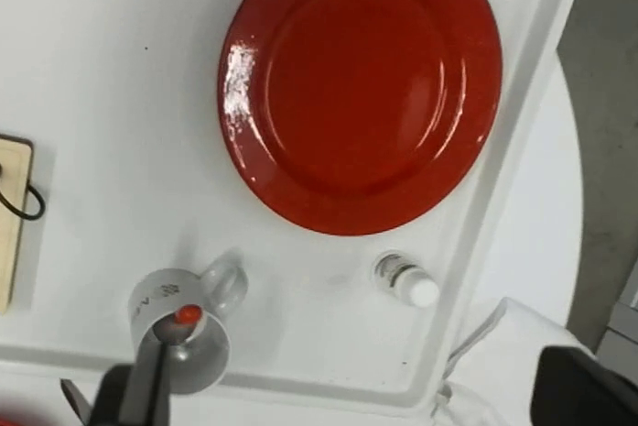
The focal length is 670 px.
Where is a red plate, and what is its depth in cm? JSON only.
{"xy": [362, 75], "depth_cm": 58.9}
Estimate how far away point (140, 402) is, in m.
0.127
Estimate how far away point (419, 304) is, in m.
0.608
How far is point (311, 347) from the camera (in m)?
0.679
